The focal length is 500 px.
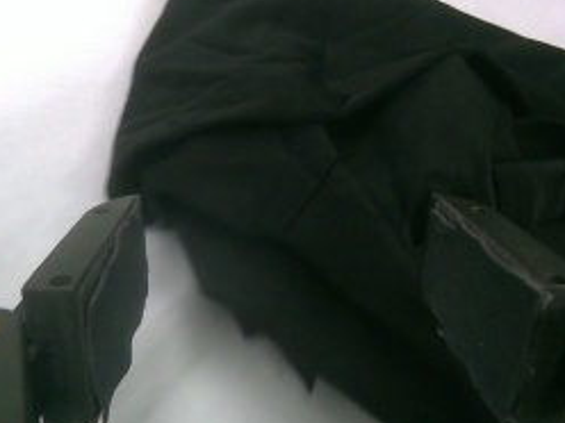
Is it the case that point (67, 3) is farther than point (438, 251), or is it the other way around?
point (67, 3)

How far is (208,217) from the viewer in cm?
15.0

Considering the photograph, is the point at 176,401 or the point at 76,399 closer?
the point at 76,399

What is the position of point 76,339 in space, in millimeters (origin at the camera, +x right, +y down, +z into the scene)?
(-28, 17, 65)

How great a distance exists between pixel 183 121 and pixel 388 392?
10.4cm

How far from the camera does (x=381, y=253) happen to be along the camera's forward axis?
0.484 feet

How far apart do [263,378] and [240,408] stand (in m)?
0.011

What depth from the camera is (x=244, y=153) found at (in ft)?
0.533

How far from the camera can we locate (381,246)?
0.487ft

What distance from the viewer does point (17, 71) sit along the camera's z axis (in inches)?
6.73

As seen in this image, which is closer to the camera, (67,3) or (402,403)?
(402,403)

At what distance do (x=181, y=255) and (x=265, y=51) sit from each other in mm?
94

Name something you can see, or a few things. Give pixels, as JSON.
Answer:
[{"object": "cloth", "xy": [392, 187]}]

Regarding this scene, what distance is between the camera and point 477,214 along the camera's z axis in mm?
93

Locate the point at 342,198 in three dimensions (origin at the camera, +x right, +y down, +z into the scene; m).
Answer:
(0.018, -0.004, 0.154)

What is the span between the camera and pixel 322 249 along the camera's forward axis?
145mm

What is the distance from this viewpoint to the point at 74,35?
192 millimetres

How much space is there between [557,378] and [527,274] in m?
0.014
